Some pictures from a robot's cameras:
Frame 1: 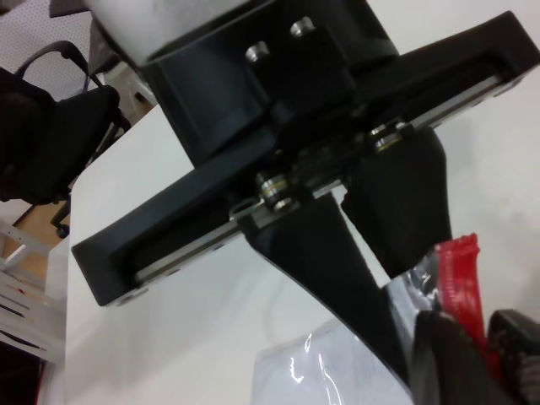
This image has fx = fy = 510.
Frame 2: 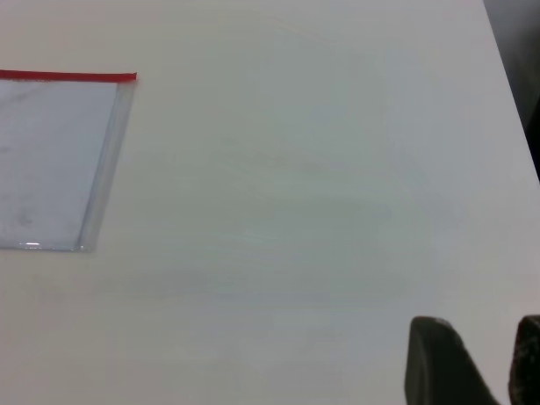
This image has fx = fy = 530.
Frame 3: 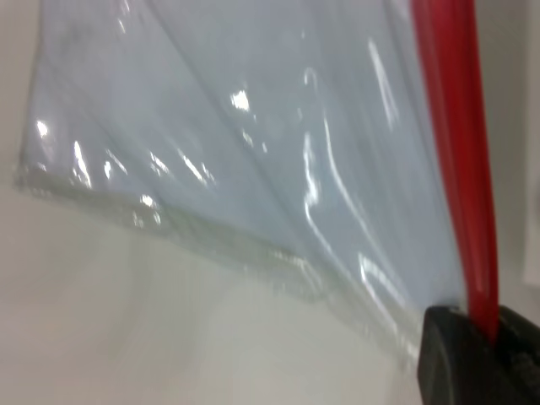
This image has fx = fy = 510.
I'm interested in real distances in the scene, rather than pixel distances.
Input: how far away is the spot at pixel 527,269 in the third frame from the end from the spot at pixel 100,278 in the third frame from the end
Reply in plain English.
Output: The spot at pixel 527,269 in the third frame from the end lies at a distance from the spot at pixel 100,278 in the third frame from the end of about 7.3 in.
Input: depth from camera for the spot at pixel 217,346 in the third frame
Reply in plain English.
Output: Looking through the camera, the spot at pixel 217,346 in the third frame is about 6.6 in away.
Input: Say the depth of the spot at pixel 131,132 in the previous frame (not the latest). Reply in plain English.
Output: The distance between the lens and the spot at pixel 131,132 in the previous frame (not the latest) is 22.1 in.
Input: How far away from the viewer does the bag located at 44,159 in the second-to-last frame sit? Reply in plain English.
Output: The estimated depth of the bag located at 44,159 in the second-to-last frame from the camera is 21.4 in.
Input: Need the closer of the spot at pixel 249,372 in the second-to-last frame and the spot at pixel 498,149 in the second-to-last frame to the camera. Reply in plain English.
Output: When the spot at pixel 249,372 in the second-to-last frame and the spot at pixel 498,149 in the second-to-last frame are compared by distance to the camera, the closer is the spot at pixel 249,372 in the second-to-last frame.
